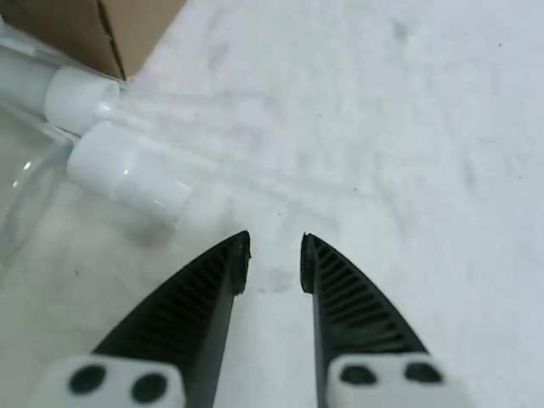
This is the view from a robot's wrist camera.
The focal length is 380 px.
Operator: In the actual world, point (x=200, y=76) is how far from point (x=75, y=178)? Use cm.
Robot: 6.5 centimeters
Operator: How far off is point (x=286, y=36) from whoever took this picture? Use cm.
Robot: 17.4 centimeters
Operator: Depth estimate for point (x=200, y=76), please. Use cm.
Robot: 16.1 centimeters
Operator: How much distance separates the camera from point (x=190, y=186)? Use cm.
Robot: 15.2 centimeters
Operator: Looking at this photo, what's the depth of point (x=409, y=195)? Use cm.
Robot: 17.2 centimeters
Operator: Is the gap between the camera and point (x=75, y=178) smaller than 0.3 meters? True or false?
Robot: True
